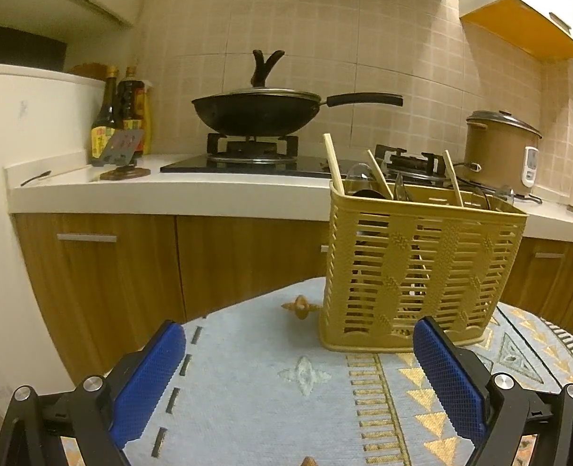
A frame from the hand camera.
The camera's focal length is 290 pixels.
what's the real distance pixel x=367, y=124 to the patterned tablecloth at x=253, y=402
Answer in inches.
Close to 37.5 inches.

Depth of the patterned tablecloth at x=253, y=402 from the viewer? Answer in inches.
Its depth is about 7.7 inches.

Distance, pixel x=377, y=46 to pixel x=529, y=225? Answer in inches.
Roughly 30.9 inches in a straight line.

Say which is more distant from the camera: pixel x=188, y=367 or pixel x=367, y=124.
Pixel x=367, y=124, it's more distant.

